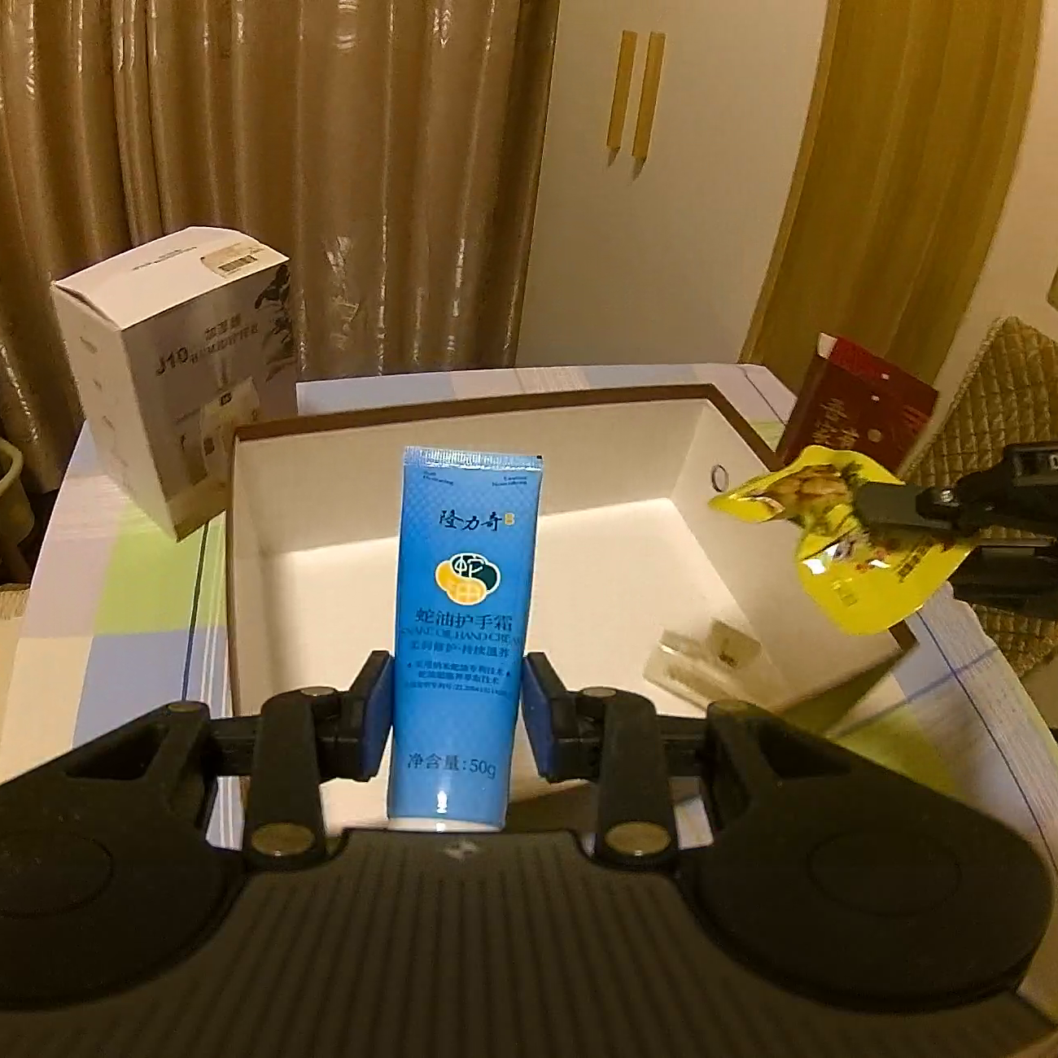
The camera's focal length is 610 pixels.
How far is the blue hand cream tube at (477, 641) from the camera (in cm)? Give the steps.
Real size ≈ 2.8 cm
Edges: (395, 637), (524, 644)
Apparent size = √((524 − 395)² + (644 − 637)²) = 129 px
Distance from the camera = focal length × real size ÷ apparent size = 610 × 2.8 ÷ 129 = 13.2 cm
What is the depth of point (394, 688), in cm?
13.2
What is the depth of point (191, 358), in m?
0.353
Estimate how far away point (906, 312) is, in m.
0.702
